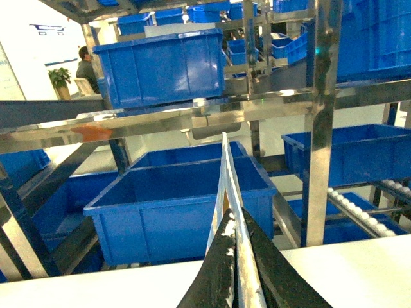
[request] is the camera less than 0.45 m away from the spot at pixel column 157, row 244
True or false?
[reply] False
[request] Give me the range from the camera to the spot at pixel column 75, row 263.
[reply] About 0.738 m
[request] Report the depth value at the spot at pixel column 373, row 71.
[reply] About 0.452 m
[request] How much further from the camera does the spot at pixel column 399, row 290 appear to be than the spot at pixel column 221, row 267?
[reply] About 0.396 m
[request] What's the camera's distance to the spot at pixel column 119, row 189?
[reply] About 0.826 m
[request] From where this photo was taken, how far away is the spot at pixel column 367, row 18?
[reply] About 0.451 m
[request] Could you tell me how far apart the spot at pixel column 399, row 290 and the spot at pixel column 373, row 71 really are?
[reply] About 0.398 m
